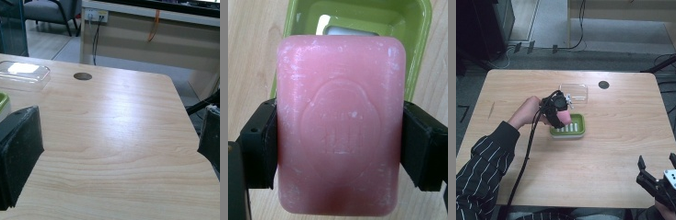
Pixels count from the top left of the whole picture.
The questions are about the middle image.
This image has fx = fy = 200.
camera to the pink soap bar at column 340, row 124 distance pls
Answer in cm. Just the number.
6.9

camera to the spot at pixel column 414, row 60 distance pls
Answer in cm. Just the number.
12.9

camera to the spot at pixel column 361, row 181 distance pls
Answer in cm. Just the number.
7.6

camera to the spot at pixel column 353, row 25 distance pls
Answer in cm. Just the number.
15.0

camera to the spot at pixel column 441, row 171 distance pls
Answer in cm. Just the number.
6.9

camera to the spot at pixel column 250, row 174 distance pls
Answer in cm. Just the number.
6.7

